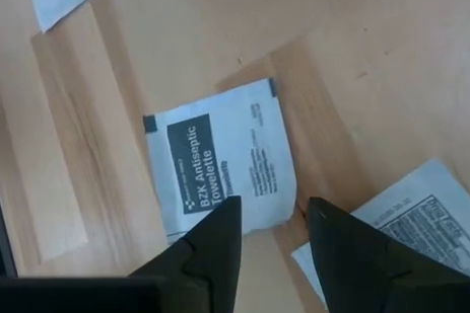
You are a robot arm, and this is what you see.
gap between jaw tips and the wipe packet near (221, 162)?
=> about 1.2in
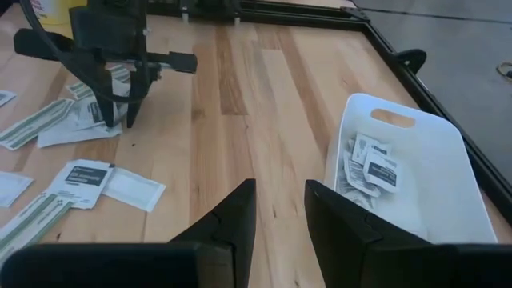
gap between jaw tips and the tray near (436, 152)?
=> about 12.1in
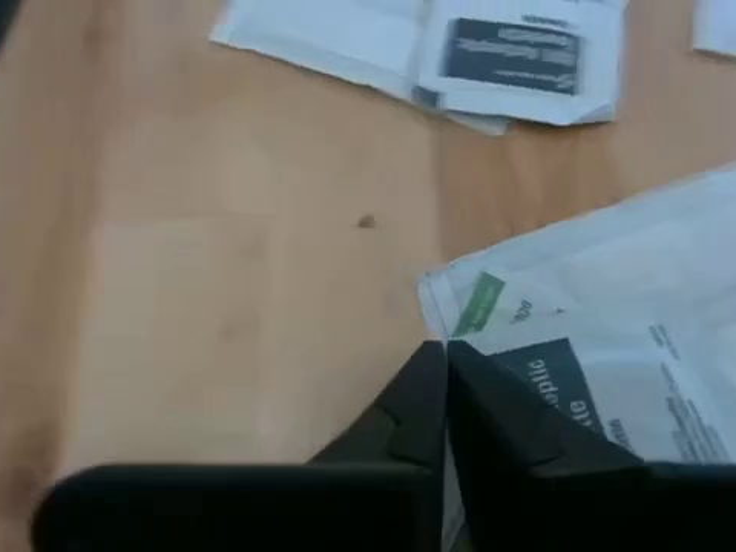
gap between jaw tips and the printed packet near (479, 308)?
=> about 0.6in
